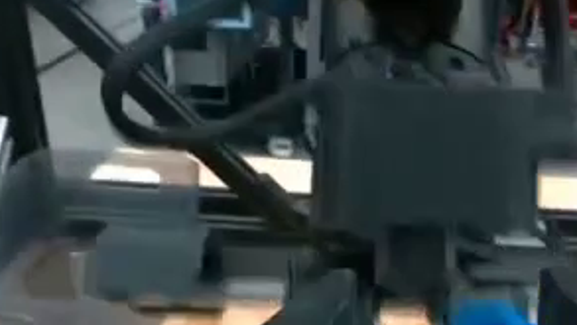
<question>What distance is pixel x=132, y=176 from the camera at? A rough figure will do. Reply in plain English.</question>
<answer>The camera is separated from pixel x=132, y=176 by 54 cm.</answer>
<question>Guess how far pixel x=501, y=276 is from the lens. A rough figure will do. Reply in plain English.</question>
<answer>Measured from the camera, pixel x=501, y=276 is 18 cm away.</answer>
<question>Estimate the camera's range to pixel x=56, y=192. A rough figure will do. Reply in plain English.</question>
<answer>Looking through the camera, pixel x=56, y=192 is about 55 cm away.</answer>
